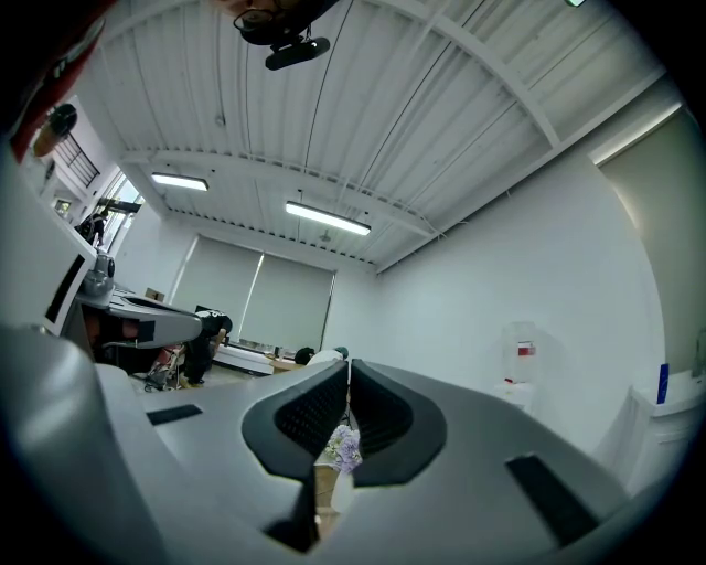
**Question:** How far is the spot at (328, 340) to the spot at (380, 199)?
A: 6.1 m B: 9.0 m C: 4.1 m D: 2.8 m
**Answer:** D

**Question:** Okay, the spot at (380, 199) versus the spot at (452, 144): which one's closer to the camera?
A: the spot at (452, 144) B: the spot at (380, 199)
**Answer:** A

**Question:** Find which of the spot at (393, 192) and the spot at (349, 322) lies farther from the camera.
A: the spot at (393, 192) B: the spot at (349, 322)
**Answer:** B

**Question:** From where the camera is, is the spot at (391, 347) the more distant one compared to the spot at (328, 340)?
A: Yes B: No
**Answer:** B

